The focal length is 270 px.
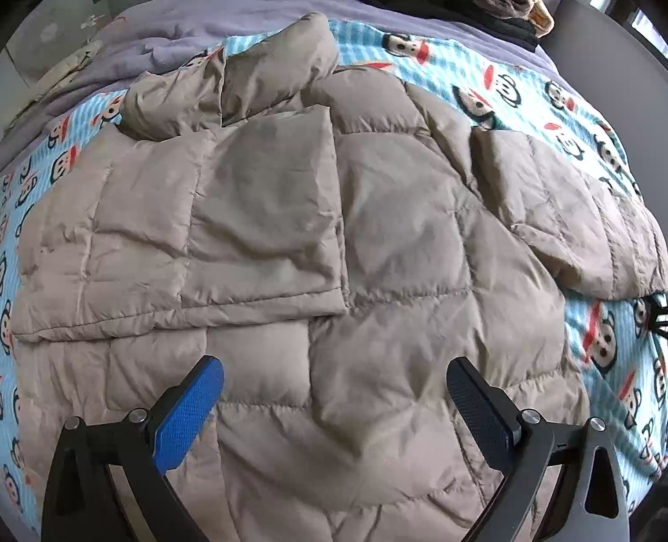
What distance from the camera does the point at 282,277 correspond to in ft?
0.491

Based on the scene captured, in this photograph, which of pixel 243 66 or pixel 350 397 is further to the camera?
pixel 243 66

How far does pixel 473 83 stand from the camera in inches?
10.13

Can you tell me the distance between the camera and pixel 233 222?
0.152 meters

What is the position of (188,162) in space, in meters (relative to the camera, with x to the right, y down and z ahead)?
(-0.101, -0.076, 0.157)

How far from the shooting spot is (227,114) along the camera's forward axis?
18.9 cm

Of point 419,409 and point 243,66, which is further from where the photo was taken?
point 243,66

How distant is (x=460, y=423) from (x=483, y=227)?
0.129 m

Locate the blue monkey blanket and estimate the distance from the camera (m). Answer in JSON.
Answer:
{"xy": [499, 85], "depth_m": 0.262}

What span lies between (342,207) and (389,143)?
67 millimetres

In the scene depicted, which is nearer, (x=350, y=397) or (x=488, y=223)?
(x=350, y=397)

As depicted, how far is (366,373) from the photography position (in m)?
0.137

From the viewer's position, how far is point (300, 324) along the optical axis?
0.481 ft

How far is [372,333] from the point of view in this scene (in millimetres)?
145

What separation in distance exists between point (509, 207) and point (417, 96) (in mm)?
129

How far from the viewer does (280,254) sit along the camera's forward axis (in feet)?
0.486

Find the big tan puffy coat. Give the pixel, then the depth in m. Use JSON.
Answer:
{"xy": [398, 261], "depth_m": 0.157}

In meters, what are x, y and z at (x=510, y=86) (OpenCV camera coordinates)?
(0.258, -0.274, 0.263)

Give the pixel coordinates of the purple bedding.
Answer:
[191, 28]

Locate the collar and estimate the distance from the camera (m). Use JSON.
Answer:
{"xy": [253, 81], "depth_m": 0.177}

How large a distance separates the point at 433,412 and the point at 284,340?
0.309 feet
